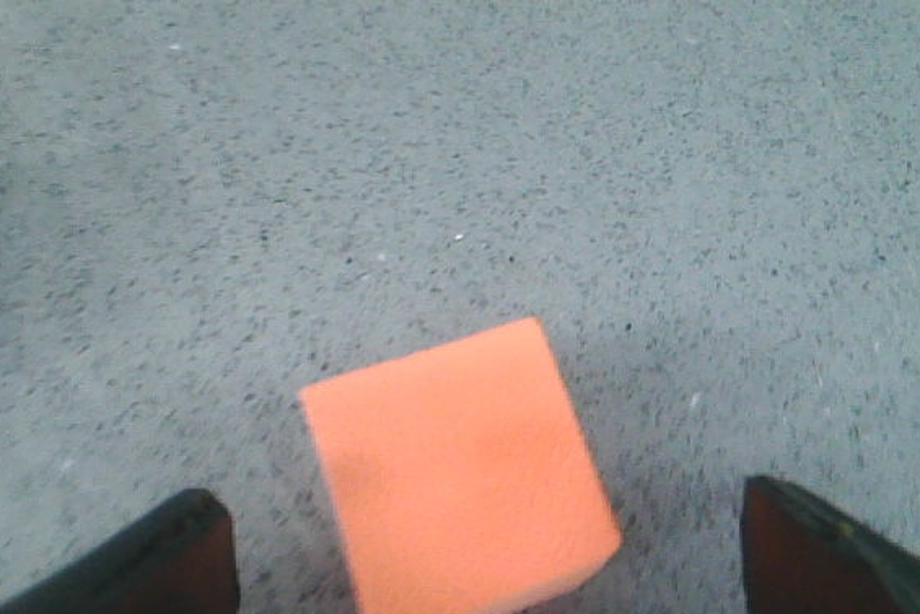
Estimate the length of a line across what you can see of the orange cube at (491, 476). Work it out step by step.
True span ≈ 5.7 cm
Edges: (341, 527), (585, 446)
Span in pixels = √((585 - 341)² + (527 - 446)²) = 257 px
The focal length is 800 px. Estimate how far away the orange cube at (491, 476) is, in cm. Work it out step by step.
Distance from the camera = focal length · true span / span in pixels = 800 · 5.7 / 257 = 17.7 cm
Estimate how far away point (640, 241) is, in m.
0.28
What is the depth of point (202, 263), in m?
0.26
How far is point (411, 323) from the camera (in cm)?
25.8
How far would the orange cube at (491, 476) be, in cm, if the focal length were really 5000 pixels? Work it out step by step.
Distance from the camera = focal length · true span / span in pixels = 5000 · 5.7 / 257 = 110.9 cm
